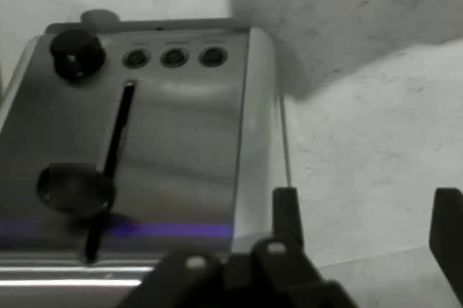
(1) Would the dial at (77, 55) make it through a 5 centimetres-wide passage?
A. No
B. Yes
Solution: B.
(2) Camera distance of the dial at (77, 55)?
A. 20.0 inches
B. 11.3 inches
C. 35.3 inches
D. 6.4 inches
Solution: B.
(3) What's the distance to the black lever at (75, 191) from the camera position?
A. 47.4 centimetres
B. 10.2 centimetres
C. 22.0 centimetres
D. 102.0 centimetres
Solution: C.
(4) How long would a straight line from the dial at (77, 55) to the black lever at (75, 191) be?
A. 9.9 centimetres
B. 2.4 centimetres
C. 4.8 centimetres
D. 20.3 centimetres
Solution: A.
